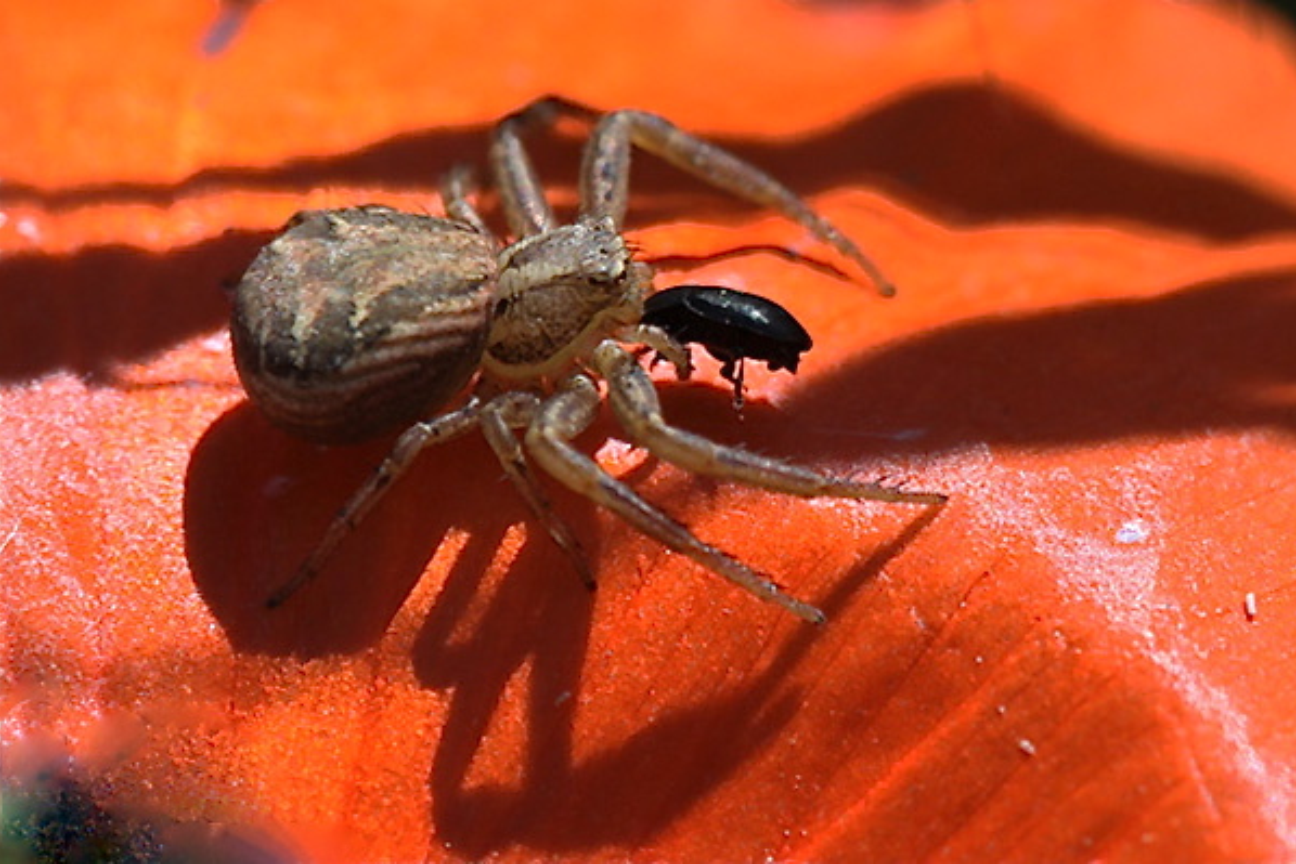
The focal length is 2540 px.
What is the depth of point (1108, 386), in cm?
3.9
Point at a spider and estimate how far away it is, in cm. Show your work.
Pixel: (516, 338)
Opposite edges: (237, 312), (939, 494)
Size in pixels = sqrt((939 - 237)^2 + (494 - 312)^2) = 725 px
Physical size: about 1.1 cm
Depth = focal length * physical size / size in pixels = 2540 * 1.1 / 725 = 3.9 cm
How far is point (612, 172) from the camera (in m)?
0.044
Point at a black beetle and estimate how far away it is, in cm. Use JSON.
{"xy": [729, 328], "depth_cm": 3.9}
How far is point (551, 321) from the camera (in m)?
0.042
